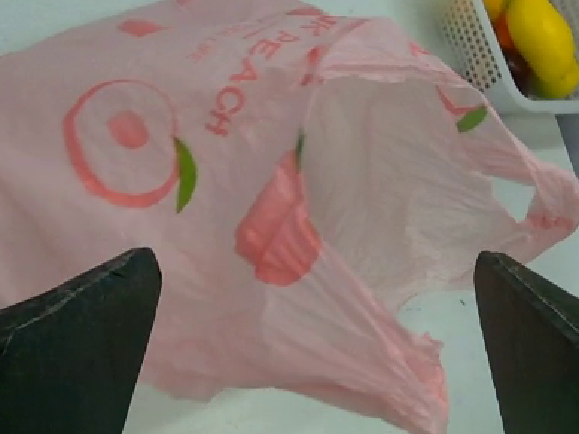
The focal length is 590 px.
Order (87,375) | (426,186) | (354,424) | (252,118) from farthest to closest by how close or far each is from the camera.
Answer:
(354,424) → (426,186) → (252,118) → (87,375)

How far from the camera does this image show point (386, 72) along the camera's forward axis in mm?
332

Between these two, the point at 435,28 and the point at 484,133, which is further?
the point at 435,28

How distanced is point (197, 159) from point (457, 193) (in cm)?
19.6

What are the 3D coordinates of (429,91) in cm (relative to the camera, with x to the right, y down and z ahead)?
(9.1, -8.1, 37.0)

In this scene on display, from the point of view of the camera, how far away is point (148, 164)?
36.0 centimetres

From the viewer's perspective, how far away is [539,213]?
400 millimetres

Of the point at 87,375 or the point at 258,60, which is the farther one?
the point at 258,60

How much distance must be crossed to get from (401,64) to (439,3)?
453 millimetres

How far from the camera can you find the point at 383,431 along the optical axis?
1.803ft

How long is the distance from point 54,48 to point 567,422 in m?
0.388

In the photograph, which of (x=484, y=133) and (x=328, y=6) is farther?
(x=328, y=6)

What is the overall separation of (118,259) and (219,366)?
0.191 m

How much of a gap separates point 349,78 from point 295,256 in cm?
10.9

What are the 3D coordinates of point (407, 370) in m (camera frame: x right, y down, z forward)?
(0.054, 0.070, 0.266)

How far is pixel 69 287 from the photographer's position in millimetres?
122

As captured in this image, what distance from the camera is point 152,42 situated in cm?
37.2

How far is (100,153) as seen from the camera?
36.2 cm

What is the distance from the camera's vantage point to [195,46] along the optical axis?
1.175ft

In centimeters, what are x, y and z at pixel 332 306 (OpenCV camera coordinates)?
(2.1, 4.2, 27.7)

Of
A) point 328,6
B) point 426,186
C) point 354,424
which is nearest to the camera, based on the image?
point 426,186

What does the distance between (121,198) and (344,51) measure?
0.159 m

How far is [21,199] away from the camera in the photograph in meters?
0.363
